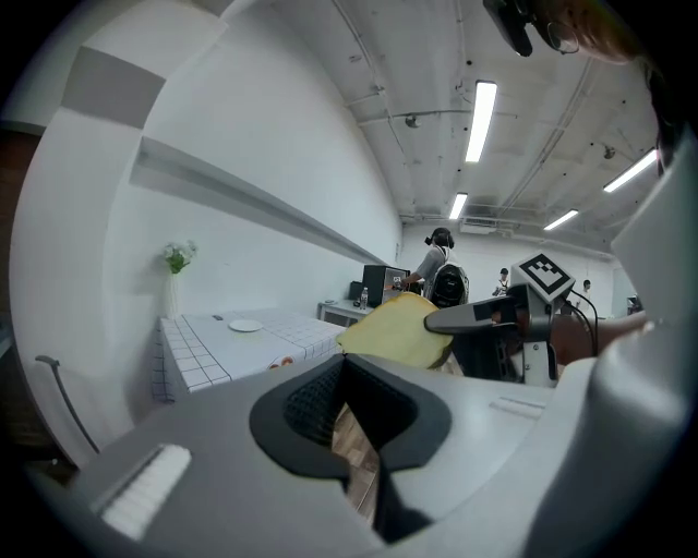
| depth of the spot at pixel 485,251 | 389.4 centimeters. |
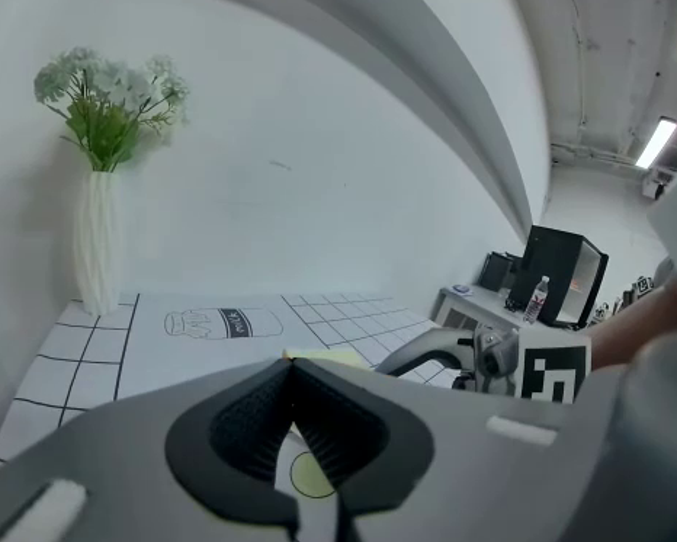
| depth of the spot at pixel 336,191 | 48.2 centimeters. |
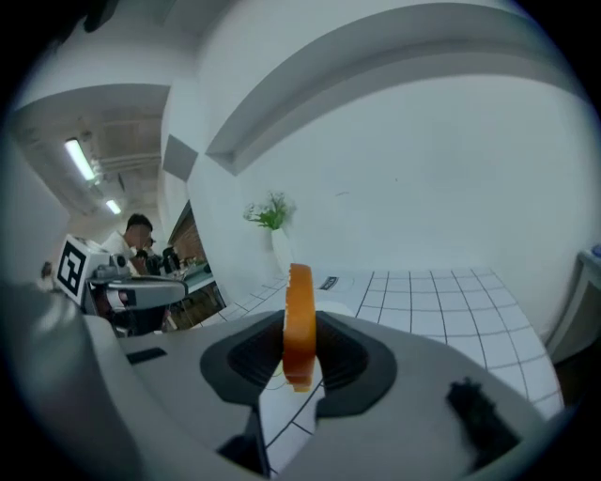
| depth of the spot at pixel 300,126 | 43.8 centimeters. |
